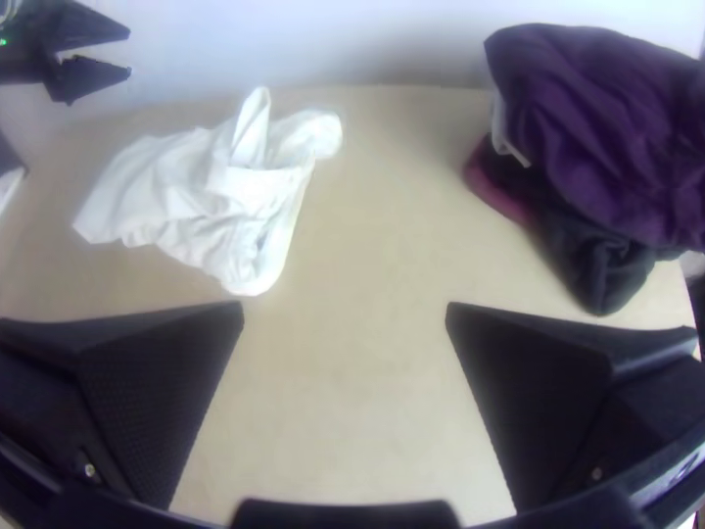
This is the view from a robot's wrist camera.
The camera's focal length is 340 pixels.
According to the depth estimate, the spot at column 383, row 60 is 0.520 m from the camera.
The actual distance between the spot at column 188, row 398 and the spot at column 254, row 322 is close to 0.211 m.
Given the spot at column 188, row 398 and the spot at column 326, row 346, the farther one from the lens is the spot at column 326, row 346.
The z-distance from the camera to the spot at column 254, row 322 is 0.280 m.
